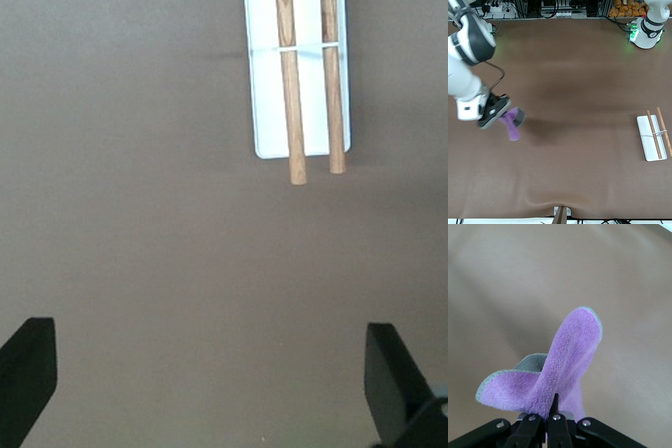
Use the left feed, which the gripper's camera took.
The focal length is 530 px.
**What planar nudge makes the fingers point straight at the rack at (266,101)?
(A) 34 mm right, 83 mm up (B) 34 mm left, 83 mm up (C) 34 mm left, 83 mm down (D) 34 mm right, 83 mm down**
A

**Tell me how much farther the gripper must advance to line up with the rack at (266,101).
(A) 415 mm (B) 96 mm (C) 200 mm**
A

